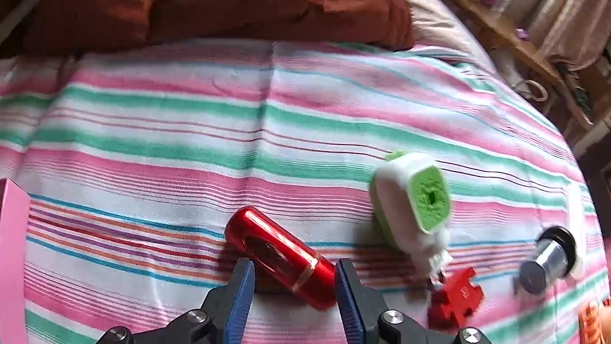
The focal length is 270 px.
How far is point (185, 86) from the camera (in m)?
0.197
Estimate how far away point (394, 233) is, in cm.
15.0
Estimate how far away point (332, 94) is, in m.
0.220
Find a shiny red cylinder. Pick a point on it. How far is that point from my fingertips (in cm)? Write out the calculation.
Where the fingertips would meet: pixel (293, 263), depth: about 13.1 cm
Shiny red cylinder: pixel (293, 263), depth: about 13.2 cm
Ahead = object depth - fingertip depth = 13.2 - 13.1 = 0.1 cm
Right of the fingertips: about 0.0 cm
Down from the fingertips: about 0.1 cm
Distance = sqrt(ahead^2 + right^2 + down^2) = sqrt(0.1^2 + 0.0^2 + 0.1^2) = 0.1 cm
